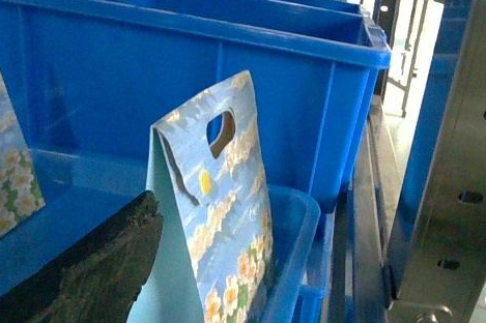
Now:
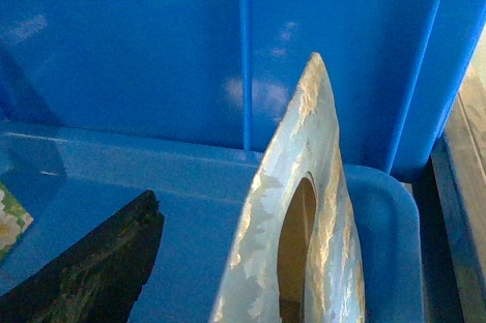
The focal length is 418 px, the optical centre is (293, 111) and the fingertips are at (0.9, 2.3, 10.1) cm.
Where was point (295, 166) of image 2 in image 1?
[223, 101]
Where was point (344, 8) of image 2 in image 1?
[281, 75]
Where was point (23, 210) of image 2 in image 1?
[40, 195]
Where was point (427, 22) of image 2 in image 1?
[328, 85]
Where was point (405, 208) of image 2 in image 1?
[311, 207]
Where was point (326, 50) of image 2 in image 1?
[271, 103]
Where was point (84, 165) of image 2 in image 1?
[87, 176]
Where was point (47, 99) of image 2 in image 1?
[75, 127]
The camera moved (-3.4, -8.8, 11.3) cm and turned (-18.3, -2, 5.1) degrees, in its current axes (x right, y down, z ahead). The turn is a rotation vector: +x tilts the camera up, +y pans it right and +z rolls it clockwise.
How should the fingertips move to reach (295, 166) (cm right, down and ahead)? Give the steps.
Match in image 1: (223, 101)
Lens distortion: small
Corrected for the turn = (223, 101) rotated by (18.3, 2, -5.1) degrees = (228, -32)
Parallax in y = -32 − 166 = -198 px
Pixels from centre = -32 − 111 = -143 px
Depth = (focal length × move down − pixels from centre × move ahead) / parallax = (418 × (-8.8) − (-143) × 11.3) / (-198) = (-3678.4 − (-1615.9)) / (-198) = -2062.5 / (-198) = 10.4 cm
Right of the camera = (x − centre x) × depth / focal length = (295 − 293) × 10.4 / 418 = 0.0 cm
Down from the camera = (y − centre y) × depth / focal length = (166 − 111) × 10.4 / 418 = 1.4 cm
From the fingertips = (right, down, depth) − fingertips = (0.0, 1.4, 10.4) − (0.9, 2.3, 10.1) = (-0.9, -0.9, 0.3) cm
Between the fingers? maybe
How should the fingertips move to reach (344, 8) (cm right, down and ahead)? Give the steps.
Match in image 1: (281, 75)
Lens distortion: small
Corrected for the turn = (281, 75) rotated by (18.3, 2, -5.1) degrees = (286, -67)
Parallax in y = -67 − 8 = -75 px
Pixels from centre = -67 − 111 = -178 px
Depth = (focal length × move down − pixels from centre × move ahead) / parallax = (418 × (-8.8) − (-178) × 11.3) / (-75) = (-3678.4 − (-2011.4)) / (-75) = -1667 / (-75) = 22.2 cm
Right of the camera = (x − centre x) × depth / focal length = (344 − 293) × 22.2 / 418 = 2.7 cm
Down from the camera = (y − centre y) × depth / focal length = (8 − 111) × 22.2 / 418 = -5.5 cm
From the fingertips = (right, down, depth) − fingertips = (2.7, -5.5, 22.2) − (0.9, 2.3, 10.1) = (1.8, -7.8, 12.1) cm
Between the fingers? no
